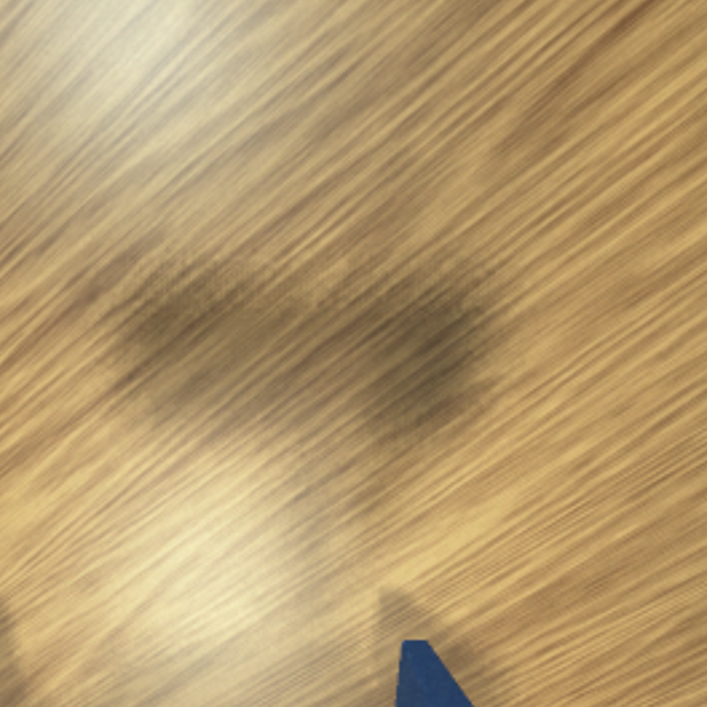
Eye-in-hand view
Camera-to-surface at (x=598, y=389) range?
about 16.0 centimeters

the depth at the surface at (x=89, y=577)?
about 14.4 centimeters

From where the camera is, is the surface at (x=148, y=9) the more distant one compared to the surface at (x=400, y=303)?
no

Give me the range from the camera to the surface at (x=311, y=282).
about 14.0 centimeters

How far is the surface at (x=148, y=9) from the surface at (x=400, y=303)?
about 7.1 centimeters

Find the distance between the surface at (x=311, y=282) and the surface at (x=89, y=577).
about 8.8 centimeters

